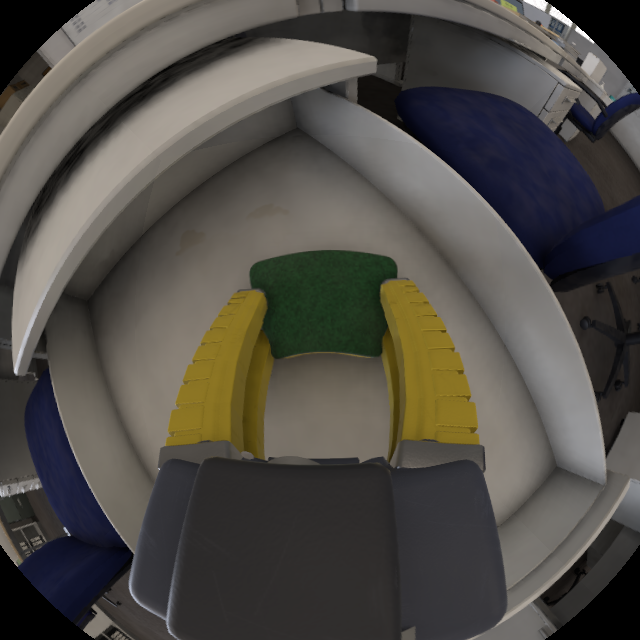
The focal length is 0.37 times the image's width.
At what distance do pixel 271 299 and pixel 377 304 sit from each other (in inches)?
2.59

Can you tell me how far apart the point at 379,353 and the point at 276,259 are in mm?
88

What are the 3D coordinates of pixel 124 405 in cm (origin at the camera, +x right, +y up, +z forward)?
(-20.5, -9.0, 17.6)

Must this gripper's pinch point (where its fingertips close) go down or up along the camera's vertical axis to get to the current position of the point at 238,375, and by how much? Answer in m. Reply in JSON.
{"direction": "down", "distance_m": 0.024}

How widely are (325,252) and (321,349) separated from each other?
0.06 m

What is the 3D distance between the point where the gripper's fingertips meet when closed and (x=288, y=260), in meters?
0.04

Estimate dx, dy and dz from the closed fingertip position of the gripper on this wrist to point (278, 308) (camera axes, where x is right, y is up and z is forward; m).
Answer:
(-0.028, 0.005, -0.003)

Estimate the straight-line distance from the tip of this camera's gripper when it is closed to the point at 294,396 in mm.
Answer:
63

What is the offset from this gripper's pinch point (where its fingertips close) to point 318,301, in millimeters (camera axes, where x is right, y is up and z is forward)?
(-4, 9, -6)

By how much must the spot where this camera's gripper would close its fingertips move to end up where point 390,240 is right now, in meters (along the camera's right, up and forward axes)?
(0.054, 0.063, 0.032)

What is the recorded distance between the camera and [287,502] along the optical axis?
1.00 inches

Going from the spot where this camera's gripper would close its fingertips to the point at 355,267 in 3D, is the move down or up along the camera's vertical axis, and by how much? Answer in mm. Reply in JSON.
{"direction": "up", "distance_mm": 31}

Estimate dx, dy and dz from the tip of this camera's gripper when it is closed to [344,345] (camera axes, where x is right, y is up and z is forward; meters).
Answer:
(0.011, -0.016, -0.012)

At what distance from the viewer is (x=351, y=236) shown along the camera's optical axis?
18.2 centimetres

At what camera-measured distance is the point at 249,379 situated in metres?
0.12

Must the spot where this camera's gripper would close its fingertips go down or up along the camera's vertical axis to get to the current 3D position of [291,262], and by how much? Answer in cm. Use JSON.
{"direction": "up", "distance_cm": 3.5}

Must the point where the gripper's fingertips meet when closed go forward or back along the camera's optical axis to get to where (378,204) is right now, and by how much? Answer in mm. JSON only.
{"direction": "forward", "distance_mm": 38}

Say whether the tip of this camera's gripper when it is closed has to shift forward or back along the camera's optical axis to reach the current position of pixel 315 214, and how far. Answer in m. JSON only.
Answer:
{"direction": "forward", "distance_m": 0.042}

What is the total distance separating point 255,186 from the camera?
20.1cm

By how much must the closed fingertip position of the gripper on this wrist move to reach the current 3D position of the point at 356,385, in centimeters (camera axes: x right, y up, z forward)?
(2.3, -4.8, 1.5)
